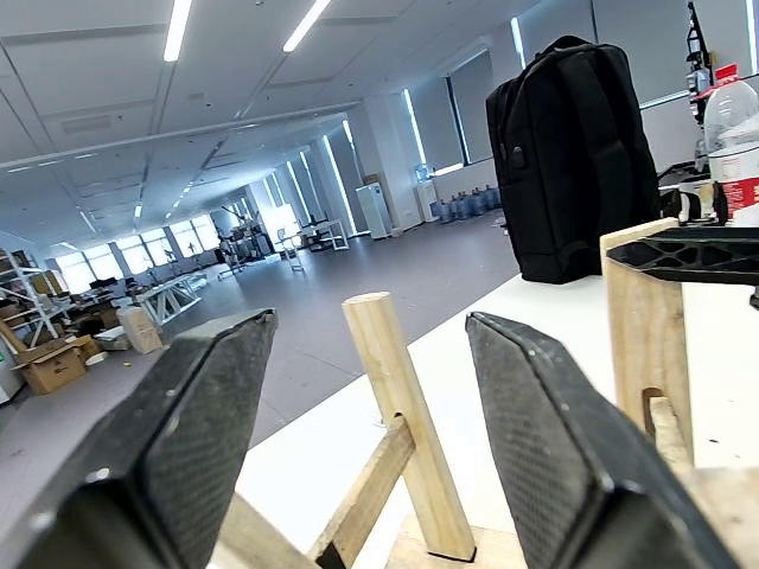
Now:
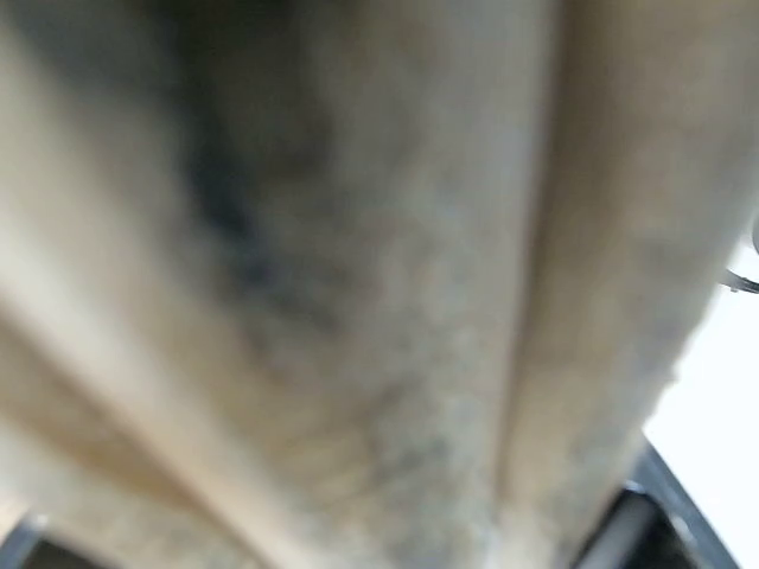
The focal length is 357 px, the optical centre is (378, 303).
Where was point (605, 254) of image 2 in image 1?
out of view
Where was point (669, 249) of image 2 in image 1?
out of view
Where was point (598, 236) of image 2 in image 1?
out of view
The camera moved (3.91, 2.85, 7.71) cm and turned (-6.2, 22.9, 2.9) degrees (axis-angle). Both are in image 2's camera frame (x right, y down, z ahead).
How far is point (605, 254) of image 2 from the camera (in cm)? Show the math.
Same point in image 1: out of view, so can't triangulate
Depth by eye ≈ 6.7 cm
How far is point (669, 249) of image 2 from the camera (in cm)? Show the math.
Same point in image 1: out of view, so can't triangulate
Depth by eye ≈ 6.6 cm
